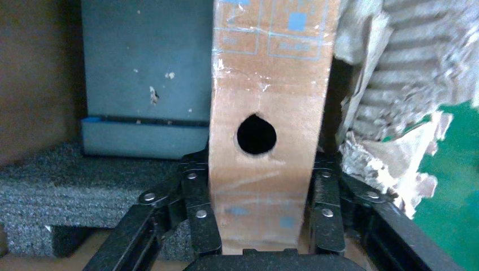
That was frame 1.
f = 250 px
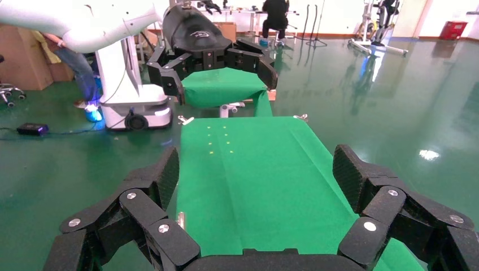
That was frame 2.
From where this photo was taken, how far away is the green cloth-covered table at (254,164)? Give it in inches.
around 33.6 inches
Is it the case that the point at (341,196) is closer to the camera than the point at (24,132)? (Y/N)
Y
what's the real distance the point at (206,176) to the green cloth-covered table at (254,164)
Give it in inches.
around 6.7 inches
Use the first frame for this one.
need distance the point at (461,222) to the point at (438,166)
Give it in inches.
around 3.7 inches
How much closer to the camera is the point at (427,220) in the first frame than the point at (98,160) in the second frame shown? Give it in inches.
49.4 inches
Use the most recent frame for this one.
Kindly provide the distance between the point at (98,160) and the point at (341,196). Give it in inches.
around 57.8 inches
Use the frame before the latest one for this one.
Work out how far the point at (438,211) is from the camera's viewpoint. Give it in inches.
around 12.0 inches
